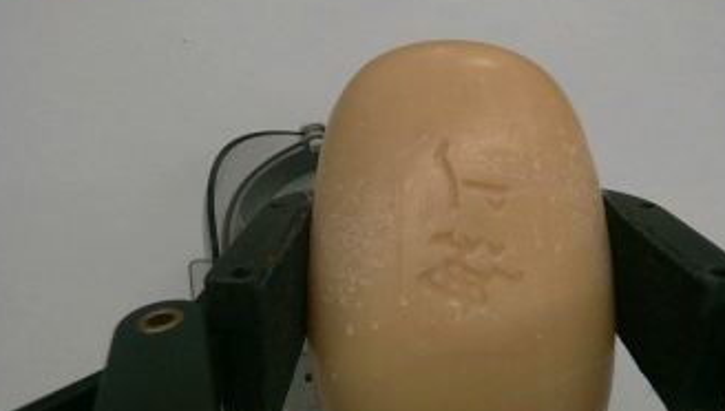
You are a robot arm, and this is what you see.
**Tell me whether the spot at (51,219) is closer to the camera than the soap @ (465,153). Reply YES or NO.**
NO

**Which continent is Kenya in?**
Kenya is in Africa.

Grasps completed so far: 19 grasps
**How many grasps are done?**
19 grasps have been completed so far.

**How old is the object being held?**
The photo can't show its age.

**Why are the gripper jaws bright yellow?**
The gripper jaws aren't bright yellow; they are a dark green-black colour.

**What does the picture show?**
A smooth, rounded tan object with marks pressed into its surface sits between two dark gripper jaws against a plain pale background.

